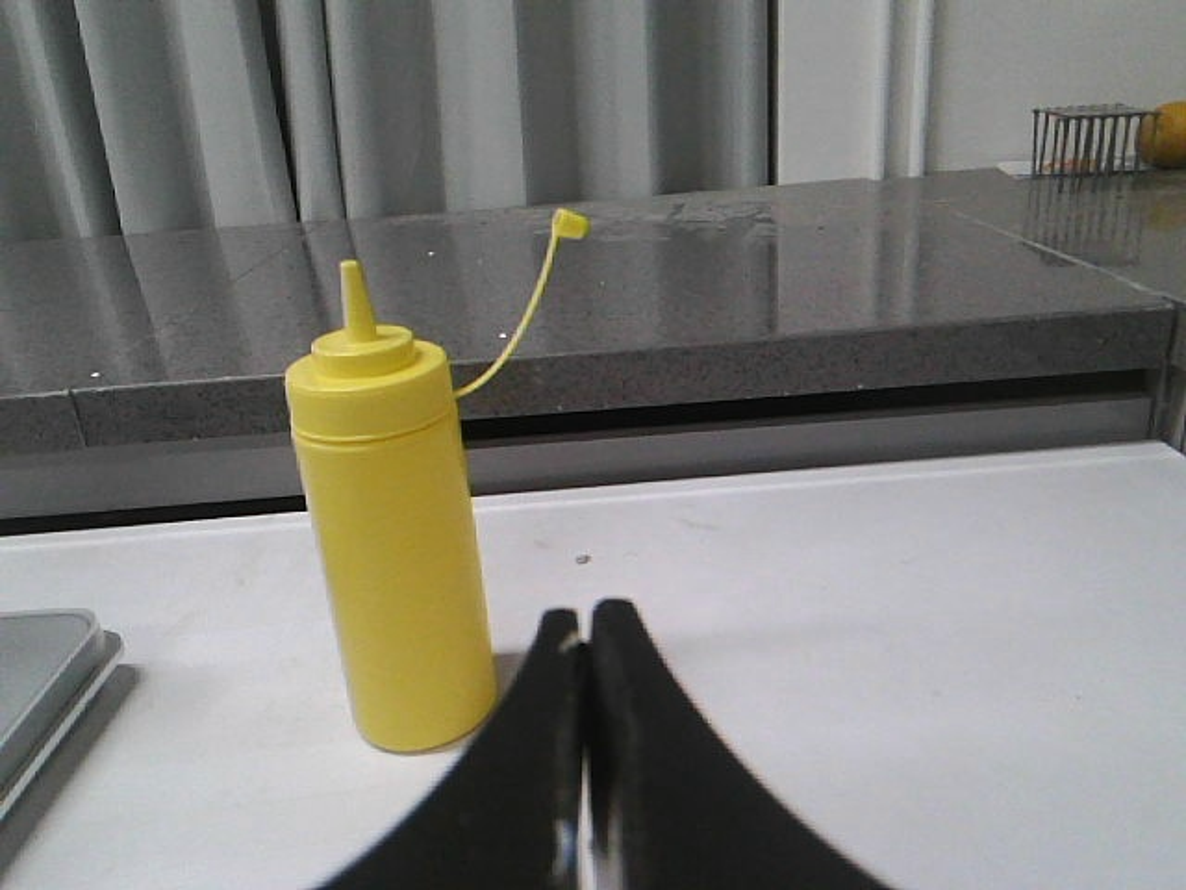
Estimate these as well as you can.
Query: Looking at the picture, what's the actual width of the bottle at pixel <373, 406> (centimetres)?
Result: 6.0cm
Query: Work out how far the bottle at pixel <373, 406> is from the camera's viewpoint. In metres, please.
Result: 0.323m
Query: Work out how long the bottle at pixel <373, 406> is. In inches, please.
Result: 7.9in
